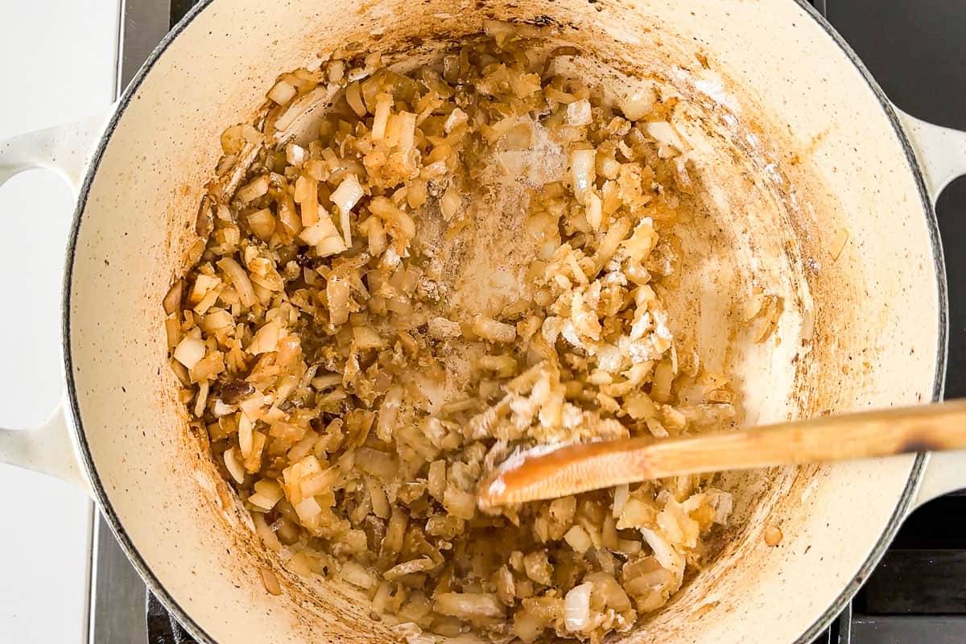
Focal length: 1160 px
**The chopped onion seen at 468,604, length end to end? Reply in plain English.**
I'd put the chopped onion seen at 468,604 at 2.2 cm.

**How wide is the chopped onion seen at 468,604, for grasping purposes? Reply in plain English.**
Approximately 0.8 cm.

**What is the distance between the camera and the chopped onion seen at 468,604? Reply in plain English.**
37.5 cm or so.

